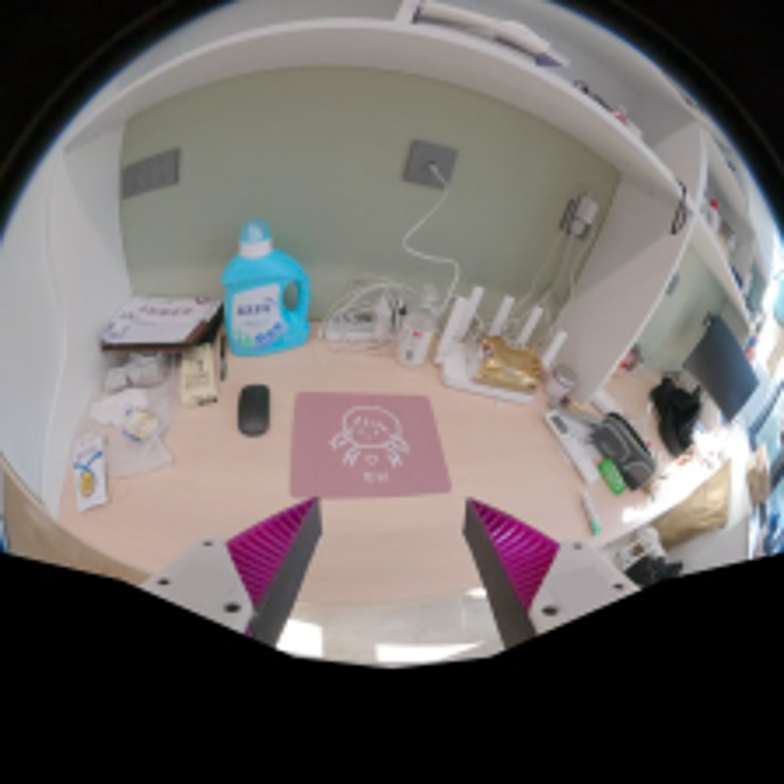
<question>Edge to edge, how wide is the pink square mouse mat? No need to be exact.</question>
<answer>approximately 0.26 metres</answer>
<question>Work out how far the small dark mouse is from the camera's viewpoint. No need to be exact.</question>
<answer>approximately 0.49 metres</answer>
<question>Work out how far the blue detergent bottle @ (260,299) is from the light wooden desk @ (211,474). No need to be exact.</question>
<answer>approximately 0.32 metres</answer>
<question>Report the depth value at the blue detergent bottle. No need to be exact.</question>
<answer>approximately 0.51 metres</answer>
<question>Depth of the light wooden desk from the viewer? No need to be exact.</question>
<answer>approximately 0.41 metres</answer>
